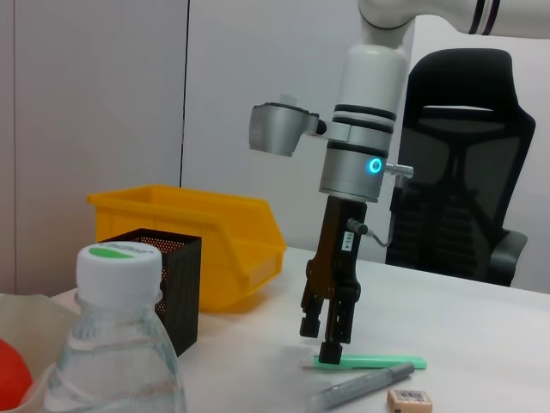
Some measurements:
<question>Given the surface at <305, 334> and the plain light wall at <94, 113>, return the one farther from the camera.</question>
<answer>plain light wall at <94, 113></answer>
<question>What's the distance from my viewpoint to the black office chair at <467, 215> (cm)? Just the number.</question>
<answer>168.2</answer>
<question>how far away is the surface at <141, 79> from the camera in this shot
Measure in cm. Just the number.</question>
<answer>81.7</answer>
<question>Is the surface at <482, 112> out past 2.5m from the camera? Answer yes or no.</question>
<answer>No.</answer>
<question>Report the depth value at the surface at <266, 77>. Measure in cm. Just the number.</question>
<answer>91.2</answer>
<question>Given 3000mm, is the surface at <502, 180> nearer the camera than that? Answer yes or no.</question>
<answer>Yes.</answer>
